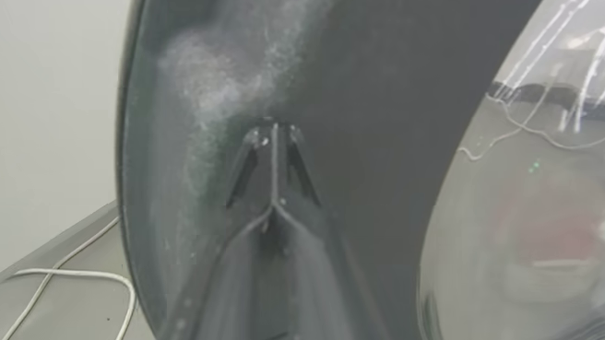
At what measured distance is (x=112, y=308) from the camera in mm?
806

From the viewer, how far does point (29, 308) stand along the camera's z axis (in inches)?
32.48

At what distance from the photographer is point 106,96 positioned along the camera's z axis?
2.375ft

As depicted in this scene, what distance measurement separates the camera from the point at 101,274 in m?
0.86
